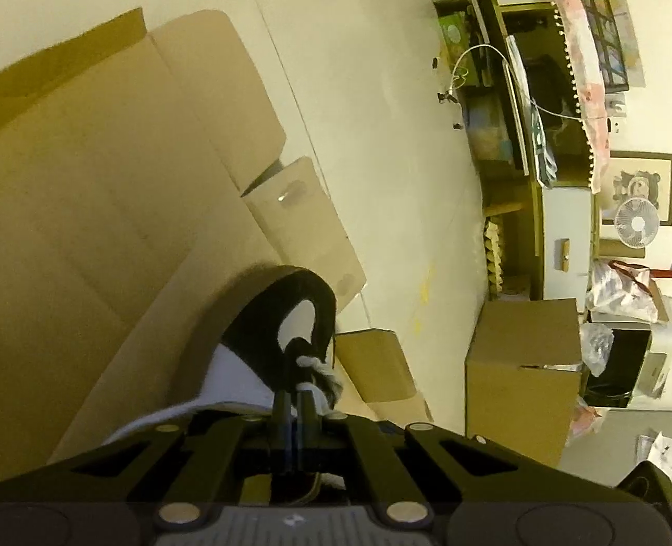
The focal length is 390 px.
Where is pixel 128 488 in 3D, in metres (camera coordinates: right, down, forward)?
(-0.041, 0.043, 0.061)

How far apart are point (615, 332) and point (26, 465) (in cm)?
159.6

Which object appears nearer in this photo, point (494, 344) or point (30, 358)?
point (30, 358)

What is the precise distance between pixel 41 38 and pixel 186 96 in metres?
0.100

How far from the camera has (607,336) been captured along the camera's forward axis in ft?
2.675

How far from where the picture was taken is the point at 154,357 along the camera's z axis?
0.194m

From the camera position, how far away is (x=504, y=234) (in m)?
1.389

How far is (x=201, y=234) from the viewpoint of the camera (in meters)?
0.228

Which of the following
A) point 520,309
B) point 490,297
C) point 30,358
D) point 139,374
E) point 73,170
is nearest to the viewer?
point 30,358

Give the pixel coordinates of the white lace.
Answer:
(310, 364)

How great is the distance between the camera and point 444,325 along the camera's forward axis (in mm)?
775

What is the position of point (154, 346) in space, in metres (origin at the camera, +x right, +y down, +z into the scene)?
(-0.099, 0.040, 0.195)

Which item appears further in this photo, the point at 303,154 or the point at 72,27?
the point at 303,154

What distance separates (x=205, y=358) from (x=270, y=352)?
0.037 metres

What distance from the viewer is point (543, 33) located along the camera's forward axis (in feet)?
3.258

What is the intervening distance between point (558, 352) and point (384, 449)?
3.378 feet

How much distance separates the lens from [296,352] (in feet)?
0.720

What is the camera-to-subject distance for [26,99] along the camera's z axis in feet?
0.391
